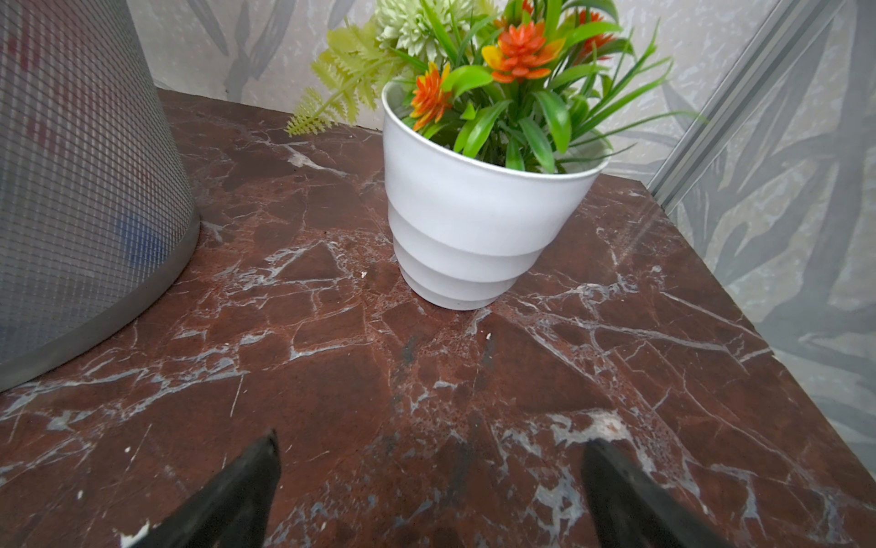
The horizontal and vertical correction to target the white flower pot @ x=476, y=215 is 3cm right and 4cm up.
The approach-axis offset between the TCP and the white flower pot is 8cm.
